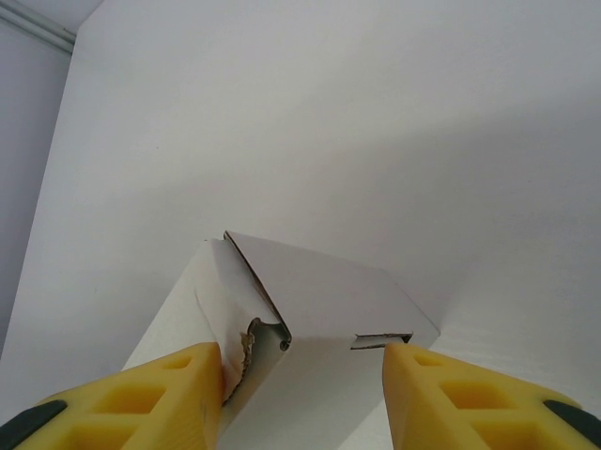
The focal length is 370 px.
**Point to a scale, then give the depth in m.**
I don't see a scale.

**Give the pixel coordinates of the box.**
(329, 300)

